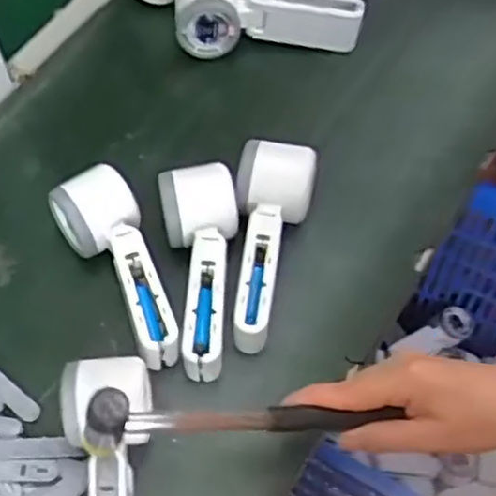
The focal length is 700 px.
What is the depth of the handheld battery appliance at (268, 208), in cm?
51.7
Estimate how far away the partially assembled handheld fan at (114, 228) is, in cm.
52.3
